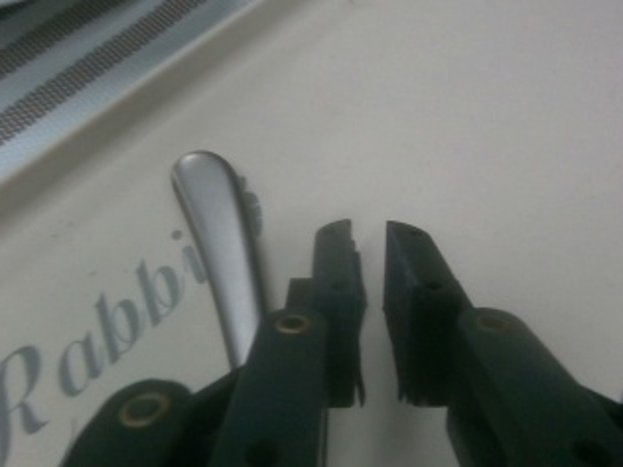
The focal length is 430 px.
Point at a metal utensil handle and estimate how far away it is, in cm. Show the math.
Location: (215, 247)
Endpoints: (204, 263), (254, 247)
Size in pixels = √((254 − 204)² + (263 − 247)²) = 52 px
Real size ≈ 1.5 cm
Distance from the camera = focal length × real size ÷ size in pixels = 430 × 1.5 ÷ 52 = 12.4 cm
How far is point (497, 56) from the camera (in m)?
0.156
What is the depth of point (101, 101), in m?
0.141
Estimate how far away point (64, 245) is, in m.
0.121
